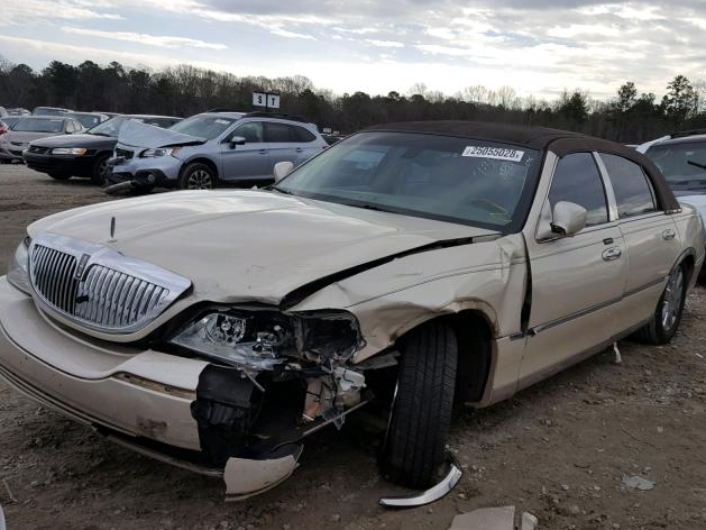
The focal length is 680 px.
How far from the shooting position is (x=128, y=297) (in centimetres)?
268

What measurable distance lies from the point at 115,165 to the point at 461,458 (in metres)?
10.4

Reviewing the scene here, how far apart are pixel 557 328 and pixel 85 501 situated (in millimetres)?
2480

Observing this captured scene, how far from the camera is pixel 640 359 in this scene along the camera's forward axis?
5.19 m

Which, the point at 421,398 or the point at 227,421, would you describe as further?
the point at 421,398

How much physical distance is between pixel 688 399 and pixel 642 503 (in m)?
1.67

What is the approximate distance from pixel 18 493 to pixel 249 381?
1229 millimetres

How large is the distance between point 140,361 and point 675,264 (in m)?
4.30

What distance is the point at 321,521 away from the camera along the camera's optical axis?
2.77 metres

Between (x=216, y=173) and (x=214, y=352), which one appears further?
(x=216, y=173)

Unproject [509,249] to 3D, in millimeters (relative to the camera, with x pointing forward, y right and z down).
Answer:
(3334, 767, -75)

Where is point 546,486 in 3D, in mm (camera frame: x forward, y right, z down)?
(3182, 906, 1040)

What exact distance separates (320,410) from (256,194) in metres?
1.92

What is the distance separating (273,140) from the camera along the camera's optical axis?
13.1 metres

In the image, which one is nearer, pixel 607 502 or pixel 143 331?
pixel 143 331

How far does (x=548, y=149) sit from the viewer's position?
13.0ft

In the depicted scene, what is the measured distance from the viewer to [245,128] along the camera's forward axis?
41.8 ft

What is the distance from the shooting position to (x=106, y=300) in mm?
2736

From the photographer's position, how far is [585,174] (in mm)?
4258

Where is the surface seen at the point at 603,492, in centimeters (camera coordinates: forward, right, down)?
(318, 117, 106)

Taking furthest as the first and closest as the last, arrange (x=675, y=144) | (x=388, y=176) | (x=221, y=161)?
(x=221, y=161), (x=675, y=144), (x=388, y=176)

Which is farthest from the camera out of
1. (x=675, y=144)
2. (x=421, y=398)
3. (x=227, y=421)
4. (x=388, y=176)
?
(x=675, y=144)

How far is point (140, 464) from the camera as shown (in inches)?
123
